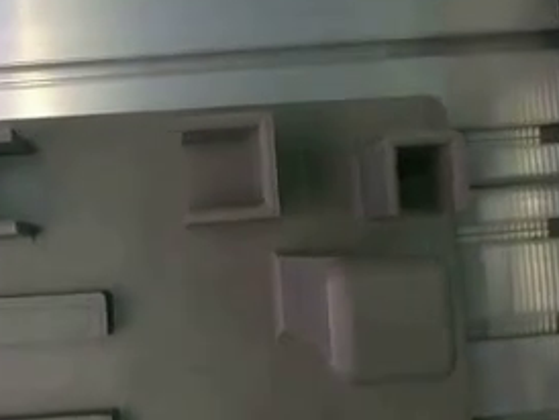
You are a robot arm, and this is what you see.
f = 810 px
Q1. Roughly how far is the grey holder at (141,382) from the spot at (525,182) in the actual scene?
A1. 18 cm.

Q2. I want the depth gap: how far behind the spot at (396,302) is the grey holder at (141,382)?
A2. 12 cm.

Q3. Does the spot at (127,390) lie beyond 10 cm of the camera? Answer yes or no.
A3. Yes.

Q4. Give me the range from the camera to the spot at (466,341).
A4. 34 cm.

